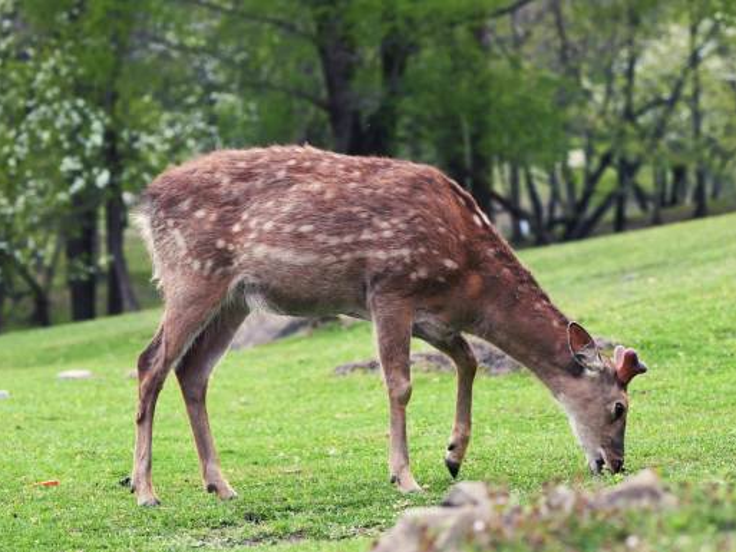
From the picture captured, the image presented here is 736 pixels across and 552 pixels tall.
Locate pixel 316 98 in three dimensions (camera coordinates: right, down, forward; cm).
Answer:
(-126, -435, 7186)

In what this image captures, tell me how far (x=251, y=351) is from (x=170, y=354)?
26.6 metres

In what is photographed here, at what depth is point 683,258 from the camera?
52.3 m

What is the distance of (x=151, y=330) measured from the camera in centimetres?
5653

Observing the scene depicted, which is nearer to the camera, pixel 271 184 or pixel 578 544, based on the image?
pixel 578 544

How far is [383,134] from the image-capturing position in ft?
252

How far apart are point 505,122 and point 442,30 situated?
388 cm

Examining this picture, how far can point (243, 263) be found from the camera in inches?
828

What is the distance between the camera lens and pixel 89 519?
1971 centimetres

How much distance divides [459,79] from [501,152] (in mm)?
3245

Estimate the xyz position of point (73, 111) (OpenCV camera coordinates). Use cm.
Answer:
(-687, -386, 6852)

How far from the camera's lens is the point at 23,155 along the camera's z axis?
226 ft

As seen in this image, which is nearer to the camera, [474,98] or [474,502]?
[474,502]

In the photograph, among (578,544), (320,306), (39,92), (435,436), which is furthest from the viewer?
(39,92)

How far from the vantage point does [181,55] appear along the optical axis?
233ft

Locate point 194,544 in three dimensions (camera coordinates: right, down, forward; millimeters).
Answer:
(-1055, 1630, 17829)

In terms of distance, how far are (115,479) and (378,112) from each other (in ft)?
165

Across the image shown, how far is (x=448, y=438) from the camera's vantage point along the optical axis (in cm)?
2636

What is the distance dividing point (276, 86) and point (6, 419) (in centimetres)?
3787

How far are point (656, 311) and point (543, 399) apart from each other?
9.28 m

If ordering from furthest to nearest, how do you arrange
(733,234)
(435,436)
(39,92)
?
(39,92) > (733,234) > (435,436)

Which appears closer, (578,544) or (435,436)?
(578,544)

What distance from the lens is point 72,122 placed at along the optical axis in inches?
2681
